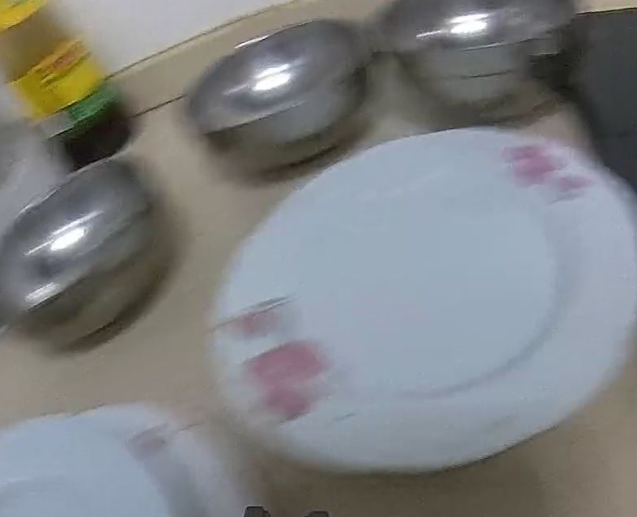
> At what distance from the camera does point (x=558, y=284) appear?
22.0 centimetres
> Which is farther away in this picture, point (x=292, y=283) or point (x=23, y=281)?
point (x=23, y=281)
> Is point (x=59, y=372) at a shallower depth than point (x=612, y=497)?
no
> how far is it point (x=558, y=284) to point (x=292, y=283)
11.4 centimetres
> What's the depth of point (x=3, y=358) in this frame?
34.0 centimetres
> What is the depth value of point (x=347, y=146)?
34.6 centimetres
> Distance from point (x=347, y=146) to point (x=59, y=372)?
20.4 centimetres
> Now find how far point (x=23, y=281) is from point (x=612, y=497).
31.3 centimetres
